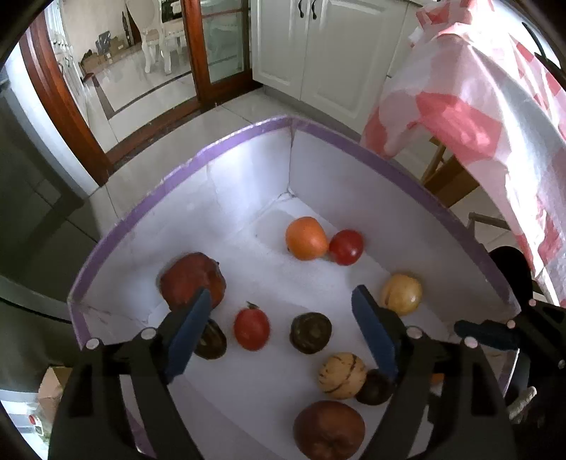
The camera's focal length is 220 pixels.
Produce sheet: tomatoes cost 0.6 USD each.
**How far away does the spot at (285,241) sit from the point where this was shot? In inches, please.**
Roughly 9.3 in

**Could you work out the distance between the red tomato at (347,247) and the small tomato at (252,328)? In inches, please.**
Roughly 4.6 in

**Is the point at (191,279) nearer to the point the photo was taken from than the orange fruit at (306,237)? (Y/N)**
Y

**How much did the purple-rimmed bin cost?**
Can't tell from the photo.

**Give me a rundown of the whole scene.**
A white bin with a purple rim sits on a tiled floor, holding assorted fruit and vegetables in red, orange, tan and dark colors. Black gripper fingers reach in from the bottom of the view. White cabinet doors, a wood-framed glass door and a red-and-white checked cloth are visible around it.

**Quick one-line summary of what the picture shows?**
A black gripper is positioned over a white, purple-rimmed container with various round fruit and vegetables scattered inside.

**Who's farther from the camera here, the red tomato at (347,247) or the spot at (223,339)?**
The red tomato at (347,247)

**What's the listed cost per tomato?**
0.6 USD

